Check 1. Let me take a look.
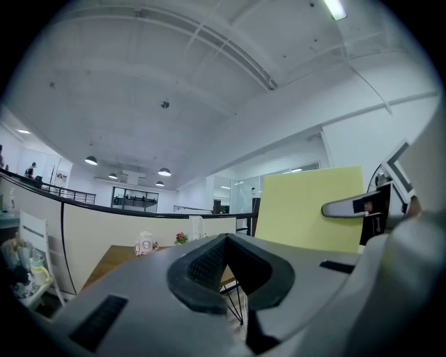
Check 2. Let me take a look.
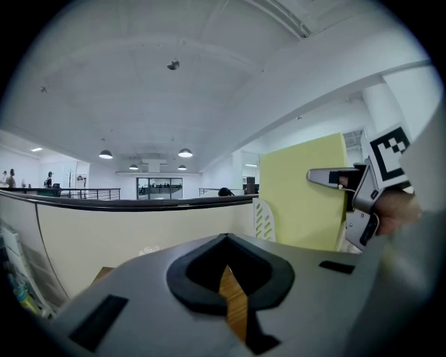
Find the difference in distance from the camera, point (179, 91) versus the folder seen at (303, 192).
approx. 1.88 meters

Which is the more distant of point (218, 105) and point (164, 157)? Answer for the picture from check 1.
point (164, 157)

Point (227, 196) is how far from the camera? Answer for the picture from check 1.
approx. 4.67 meters

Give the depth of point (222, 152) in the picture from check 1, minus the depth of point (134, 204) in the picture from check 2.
2.30 meters

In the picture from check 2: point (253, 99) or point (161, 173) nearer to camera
point (253, 99)

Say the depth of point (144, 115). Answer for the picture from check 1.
approx. 2.36 meters

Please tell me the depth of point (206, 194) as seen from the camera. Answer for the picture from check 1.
approx. 3.85 meters

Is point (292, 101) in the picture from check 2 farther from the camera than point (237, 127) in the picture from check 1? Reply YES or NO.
NO

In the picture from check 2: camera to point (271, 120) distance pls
approx. 1.54 meters

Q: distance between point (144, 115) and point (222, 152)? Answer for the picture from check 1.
approx. 2.62 meters

